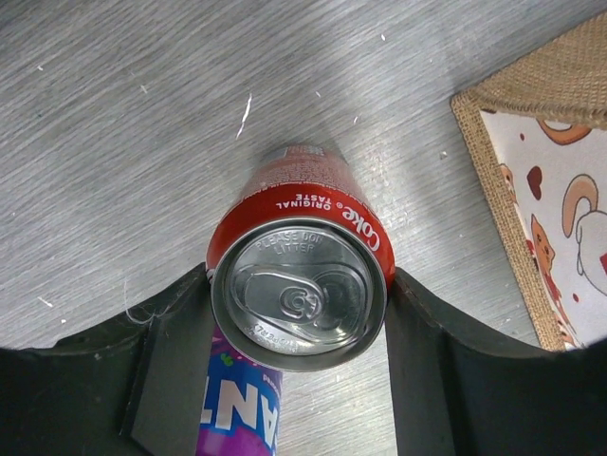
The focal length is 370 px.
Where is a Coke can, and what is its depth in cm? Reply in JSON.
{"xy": [300, 256], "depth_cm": 11.3}
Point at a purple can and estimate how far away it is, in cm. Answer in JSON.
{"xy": [241, 410], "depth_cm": 16.4}
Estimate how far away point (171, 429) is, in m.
0.09
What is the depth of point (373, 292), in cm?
11.6
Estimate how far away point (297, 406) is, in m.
0.28
